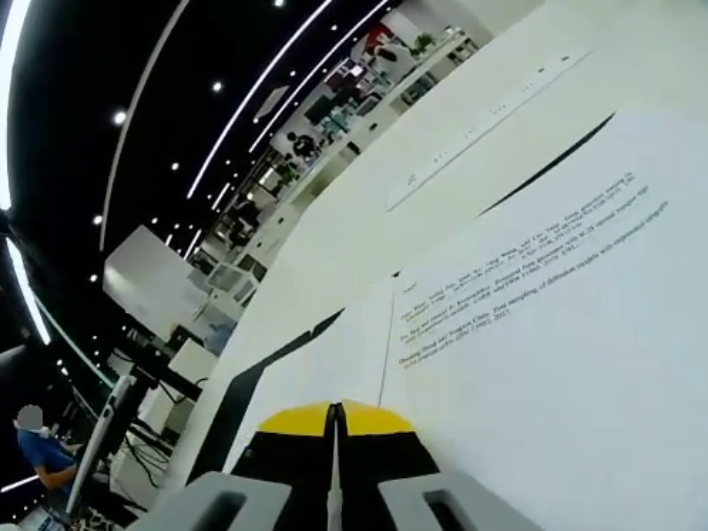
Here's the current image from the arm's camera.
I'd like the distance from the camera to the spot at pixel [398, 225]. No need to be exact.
Maybe 29cm.
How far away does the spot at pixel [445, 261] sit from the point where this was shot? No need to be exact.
Maybe 17cm.
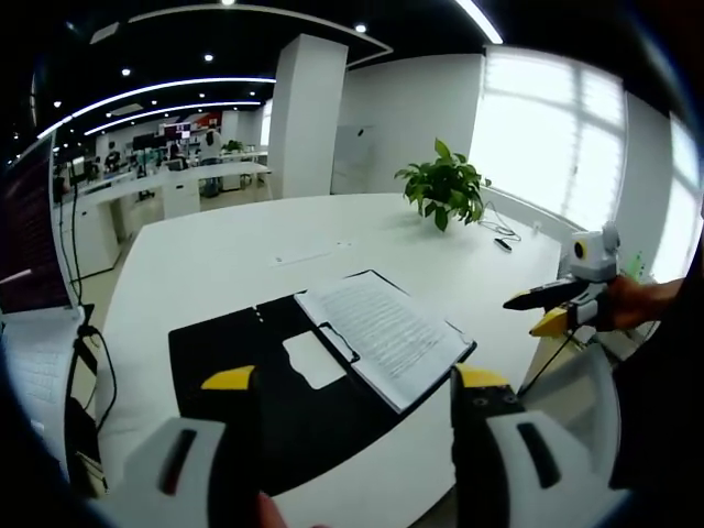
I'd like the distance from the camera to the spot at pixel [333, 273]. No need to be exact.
Maybe 56cm.
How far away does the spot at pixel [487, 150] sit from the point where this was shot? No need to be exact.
Maybe 199cm.
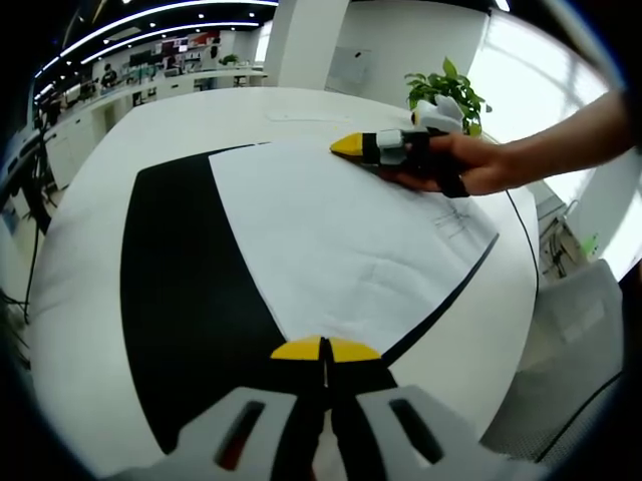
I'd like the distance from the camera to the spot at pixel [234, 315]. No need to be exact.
Maybe 12cm.
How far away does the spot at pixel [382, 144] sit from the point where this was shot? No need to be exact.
Maybe 23cm.
